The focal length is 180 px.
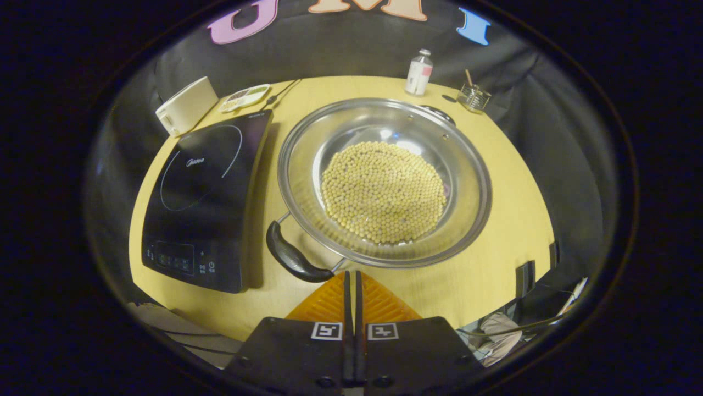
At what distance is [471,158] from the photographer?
0.716 ft

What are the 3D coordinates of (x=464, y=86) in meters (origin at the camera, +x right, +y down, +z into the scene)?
(0.379, -0.441, 0.373)

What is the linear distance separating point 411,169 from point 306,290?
258 millimetres

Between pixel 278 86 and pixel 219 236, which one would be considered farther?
pixel 278 86

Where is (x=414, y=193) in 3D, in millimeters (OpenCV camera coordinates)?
(95, -15, 256)

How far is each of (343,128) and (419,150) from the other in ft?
0.46

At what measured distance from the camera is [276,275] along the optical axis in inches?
7.77

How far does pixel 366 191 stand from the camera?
0.26 m

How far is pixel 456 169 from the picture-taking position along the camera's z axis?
0.794 ft

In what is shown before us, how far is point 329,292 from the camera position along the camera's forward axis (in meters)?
0.11

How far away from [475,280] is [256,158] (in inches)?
15.39

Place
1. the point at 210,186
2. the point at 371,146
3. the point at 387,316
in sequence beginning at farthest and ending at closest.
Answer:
the point at 371,146 > the point at 210,186 > the point at 387,316

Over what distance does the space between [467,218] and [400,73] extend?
0.63 metres

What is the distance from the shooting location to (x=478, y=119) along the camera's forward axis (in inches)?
15.74

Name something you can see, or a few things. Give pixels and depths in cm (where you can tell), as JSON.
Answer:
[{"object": "curved black pot handle", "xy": [292, 257]}, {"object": "black induction cooktop", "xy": [204, 192], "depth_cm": 18.6}, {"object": "yellow wooden worktop", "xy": [517, 219]}]

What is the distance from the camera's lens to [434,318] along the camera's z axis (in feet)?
0.21

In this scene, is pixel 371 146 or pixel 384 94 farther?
pixel 384 94

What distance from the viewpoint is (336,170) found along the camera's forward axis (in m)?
0.28
